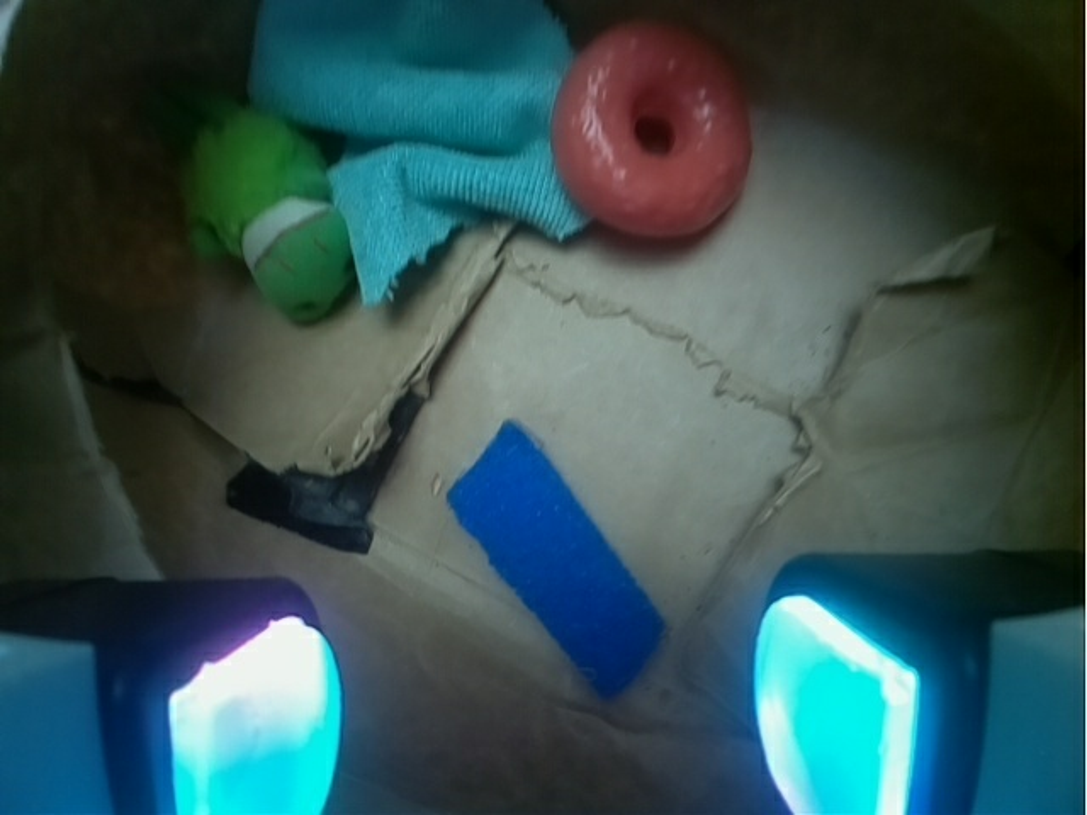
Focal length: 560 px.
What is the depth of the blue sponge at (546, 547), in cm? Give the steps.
True size ≈ 7.1 cm
Edge pixels: (480, 459), (639, 671)
Size in the image = sqrt((639 - 480)^2 + (671 - 459)^2) = 265 px
Depth = focal length * true size / size in the image = 560 * 7.1 / 265 = 15.0 cm
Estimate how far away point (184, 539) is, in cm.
17.2
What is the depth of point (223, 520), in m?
0.18
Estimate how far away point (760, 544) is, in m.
0.16
